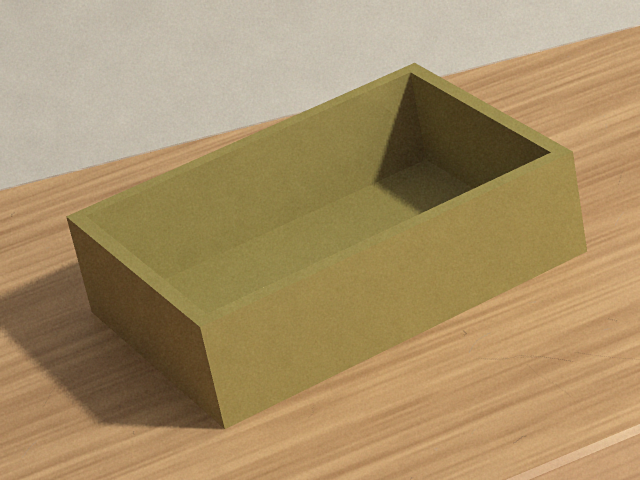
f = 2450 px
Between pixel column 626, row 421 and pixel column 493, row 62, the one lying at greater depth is pixel column 493, row 62.
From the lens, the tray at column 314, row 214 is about 93.8 cm away.
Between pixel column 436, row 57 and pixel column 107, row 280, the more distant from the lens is pixel column 436, row 57.
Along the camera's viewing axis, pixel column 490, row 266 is 86.5 cm out.
